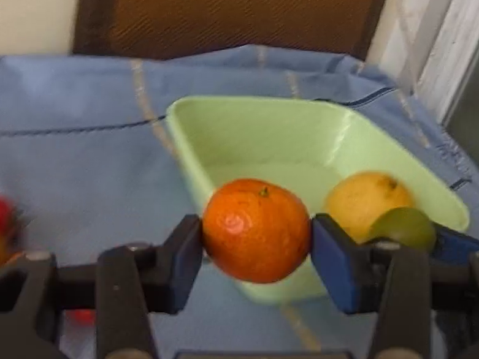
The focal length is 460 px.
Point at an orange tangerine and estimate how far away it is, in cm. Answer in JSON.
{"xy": [256, 228], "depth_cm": 13.4}
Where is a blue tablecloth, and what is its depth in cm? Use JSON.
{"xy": [37, 139], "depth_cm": 32.1}
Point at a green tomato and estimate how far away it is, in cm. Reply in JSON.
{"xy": [402, 228], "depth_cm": 18.4}
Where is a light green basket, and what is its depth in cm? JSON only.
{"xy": [270, 130], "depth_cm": 36.5}
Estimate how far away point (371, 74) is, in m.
0.58
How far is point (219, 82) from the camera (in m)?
0.43
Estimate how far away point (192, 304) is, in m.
0.23
